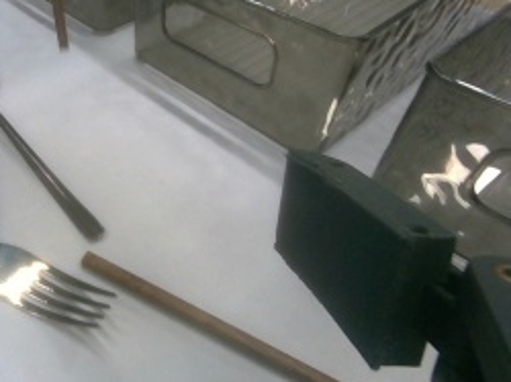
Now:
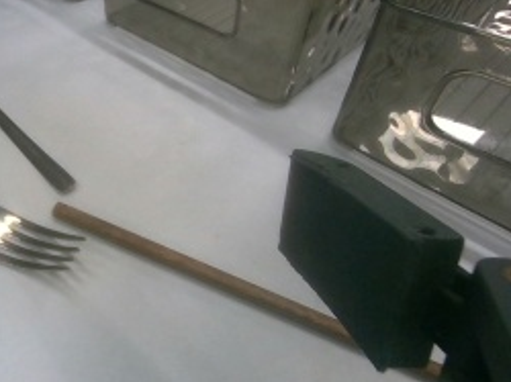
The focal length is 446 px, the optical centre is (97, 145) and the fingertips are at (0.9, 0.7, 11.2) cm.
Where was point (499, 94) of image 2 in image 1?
out of view
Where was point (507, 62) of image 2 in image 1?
out of view
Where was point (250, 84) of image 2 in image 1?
[281, 134]
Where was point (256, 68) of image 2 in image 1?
[288, 118]
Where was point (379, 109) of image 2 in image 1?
[415, 171]
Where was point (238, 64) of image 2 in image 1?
[269, 113]
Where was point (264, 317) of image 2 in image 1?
out of view
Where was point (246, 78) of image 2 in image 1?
[277, 128]
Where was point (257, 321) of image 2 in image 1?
out of view
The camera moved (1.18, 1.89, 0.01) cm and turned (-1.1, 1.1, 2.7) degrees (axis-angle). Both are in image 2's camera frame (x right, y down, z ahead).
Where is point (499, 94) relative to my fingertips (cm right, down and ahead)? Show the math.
In image 1: out of view, so can't triangulate
Estimated depth ≈ 15.9 cm
Right of the camera ≈ 14.5 cm
Down from the camera ≈ -1.8 cm
Offset = (right, down, depth) - fingertips = (14.5, -1.8, 15.9) - (0.9, 0.7, 11.2) = (13.6, -2.5, 4.7) cm
Between the fingers? no
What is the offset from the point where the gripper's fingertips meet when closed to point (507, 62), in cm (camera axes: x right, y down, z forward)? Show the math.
In image 1: out of view, so can't triangulate
Estimated depth ≈ 15.2 cm
Right of the camera = (x - centre x) · depth / focal length = (507 - 97) · 15.2 / 446 = 14.0 cm
Down from the camera = (y - centre y) · depth / focal length = (62 - 145) · 15.2 / 446 = -2.8 cm
Offset = (right, down, depth) - fingertips = (14.0, -2.8, 15.2) - (0.9, 0.7, 11.2) = (13.1, -3.5, 4.0) cm
Between the fingers? no
